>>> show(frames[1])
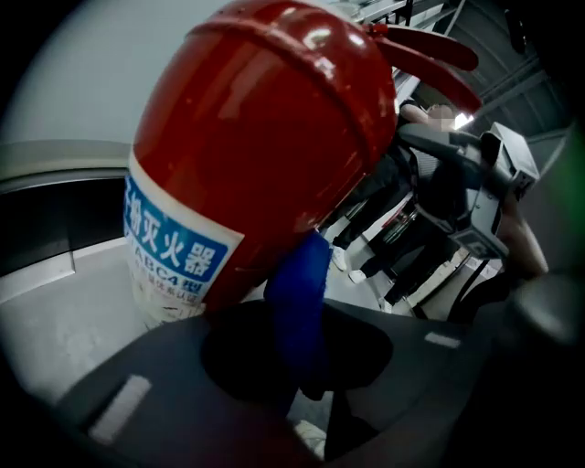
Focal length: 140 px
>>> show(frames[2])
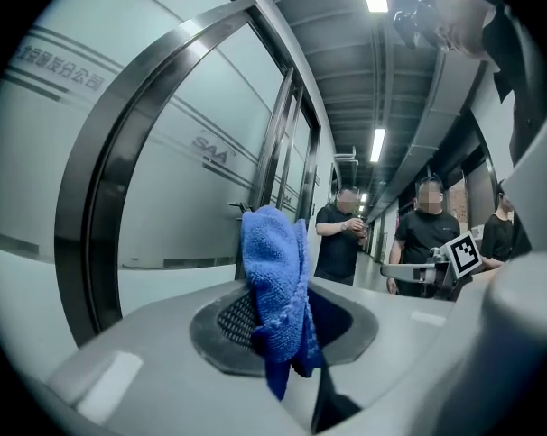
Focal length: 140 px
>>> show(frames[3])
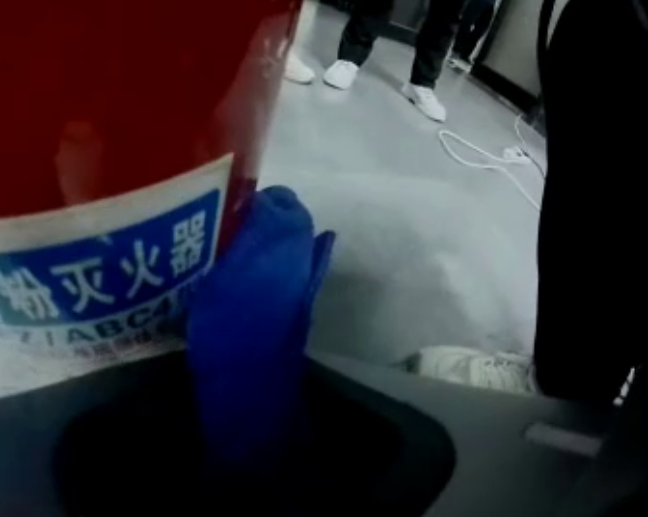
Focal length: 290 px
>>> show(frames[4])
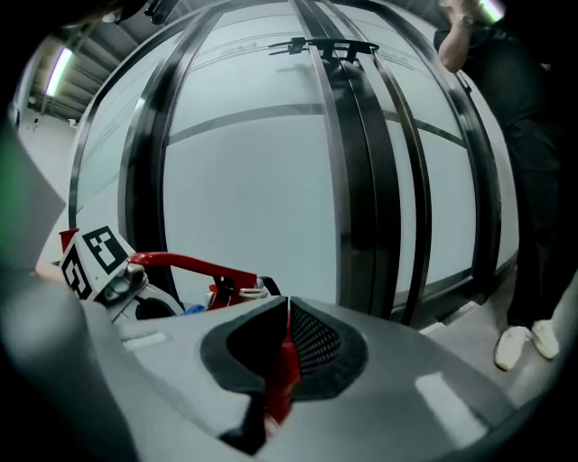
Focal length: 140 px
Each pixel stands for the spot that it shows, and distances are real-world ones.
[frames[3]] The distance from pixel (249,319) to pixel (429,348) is 0.37 metres.
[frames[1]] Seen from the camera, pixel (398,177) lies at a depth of 0.68 metres.
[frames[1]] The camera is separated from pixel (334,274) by 0.88 metres.
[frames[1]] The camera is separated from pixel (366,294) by 0.99 metres.
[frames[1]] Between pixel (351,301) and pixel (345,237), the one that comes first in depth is pixel (351,301).
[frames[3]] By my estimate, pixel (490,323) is 0.52 metres from the camera.
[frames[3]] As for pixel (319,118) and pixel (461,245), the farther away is pixel (319,118).
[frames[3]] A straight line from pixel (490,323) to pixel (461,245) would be 0.18 metres long.
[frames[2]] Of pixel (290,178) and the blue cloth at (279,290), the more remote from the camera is pixel (290,178).
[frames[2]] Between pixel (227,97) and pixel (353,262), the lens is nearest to pixel (227,97).
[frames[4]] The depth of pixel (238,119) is 0.36 metres.
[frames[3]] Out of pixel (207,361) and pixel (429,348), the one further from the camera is pixel (429,348).
